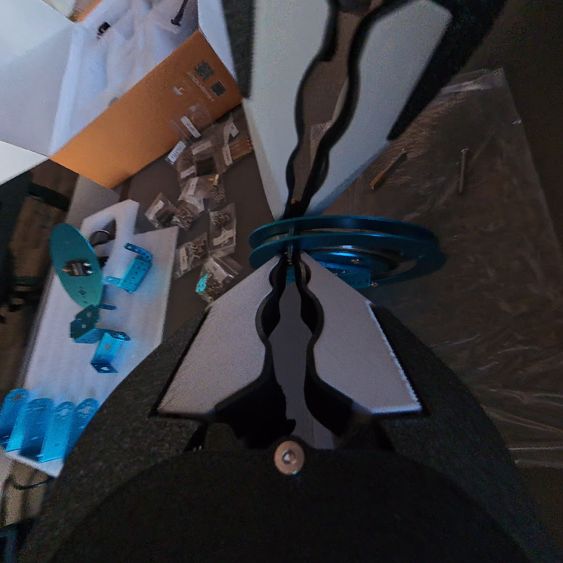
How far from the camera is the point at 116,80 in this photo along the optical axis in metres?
0.41

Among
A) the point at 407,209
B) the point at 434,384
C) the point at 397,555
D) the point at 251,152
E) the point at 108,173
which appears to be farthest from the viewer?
the point at 108,173

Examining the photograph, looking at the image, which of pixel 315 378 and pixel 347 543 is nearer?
pixel 347 543

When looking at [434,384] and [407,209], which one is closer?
[434,384]

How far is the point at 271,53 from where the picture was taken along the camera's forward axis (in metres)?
0.10

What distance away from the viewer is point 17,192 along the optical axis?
0.97 m

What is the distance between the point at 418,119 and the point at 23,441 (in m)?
0.58

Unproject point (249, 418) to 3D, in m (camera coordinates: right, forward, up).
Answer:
(-0.008, 0.071, -0.035)

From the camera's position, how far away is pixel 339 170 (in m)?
0.12

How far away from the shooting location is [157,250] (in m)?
0.37

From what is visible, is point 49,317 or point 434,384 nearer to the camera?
point 434,384

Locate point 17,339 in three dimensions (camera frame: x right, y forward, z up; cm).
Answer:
(-191.4, 210.1, -42.1)

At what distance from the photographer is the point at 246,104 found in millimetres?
108

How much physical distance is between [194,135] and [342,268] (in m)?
0.34

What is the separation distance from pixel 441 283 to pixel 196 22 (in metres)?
0.48

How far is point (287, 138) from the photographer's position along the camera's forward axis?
0.374 ft

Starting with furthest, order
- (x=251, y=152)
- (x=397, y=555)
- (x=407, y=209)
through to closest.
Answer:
(x=251, y=152)
(x=407, y=209)
(x=397, y=555)

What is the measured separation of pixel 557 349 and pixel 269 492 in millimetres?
206

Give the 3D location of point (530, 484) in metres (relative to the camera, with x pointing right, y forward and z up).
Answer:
(0.145, 0.152, -0.117)

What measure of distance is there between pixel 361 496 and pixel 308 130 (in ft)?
1.07

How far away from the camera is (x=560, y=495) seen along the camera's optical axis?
0.14 m

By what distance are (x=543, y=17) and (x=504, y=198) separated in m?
0.16

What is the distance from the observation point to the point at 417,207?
0.730 feet
